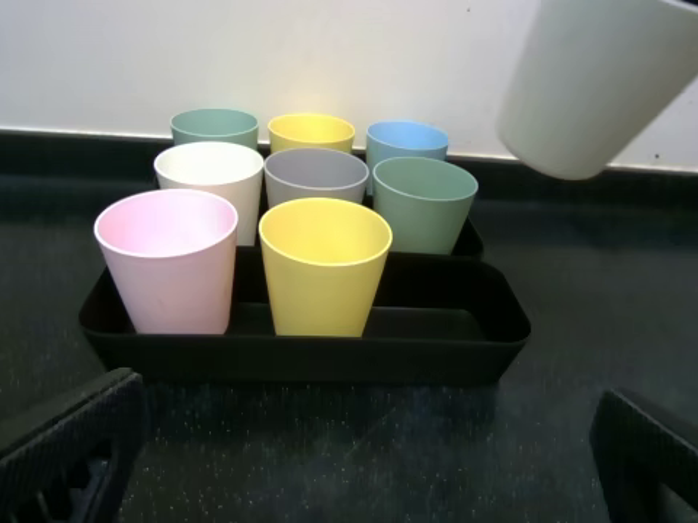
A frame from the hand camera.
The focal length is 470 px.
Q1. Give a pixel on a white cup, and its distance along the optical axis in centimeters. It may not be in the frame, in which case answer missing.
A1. (601, 80), 18 cm

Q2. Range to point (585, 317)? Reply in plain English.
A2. Somewhere near 37 cm.

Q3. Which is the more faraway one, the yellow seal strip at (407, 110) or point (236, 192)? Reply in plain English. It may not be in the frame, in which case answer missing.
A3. missing

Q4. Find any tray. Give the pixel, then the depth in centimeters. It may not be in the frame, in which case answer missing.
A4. (304, 349), 26 cm

